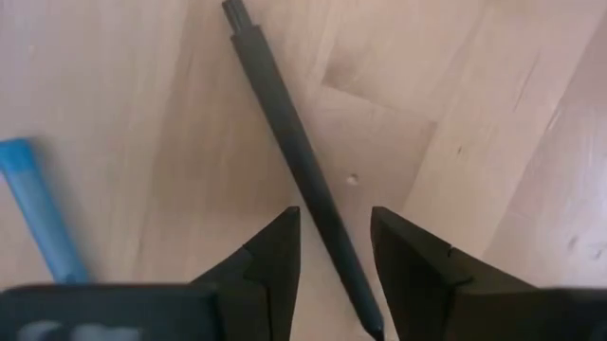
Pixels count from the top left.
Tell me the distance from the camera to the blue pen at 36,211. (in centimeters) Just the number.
9.7
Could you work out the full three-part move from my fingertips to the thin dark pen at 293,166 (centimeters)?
1.4 to the left, 2.0 up, 0.3 forward
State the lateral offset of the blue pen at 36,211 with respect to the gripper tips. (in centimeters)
9.6 to the left
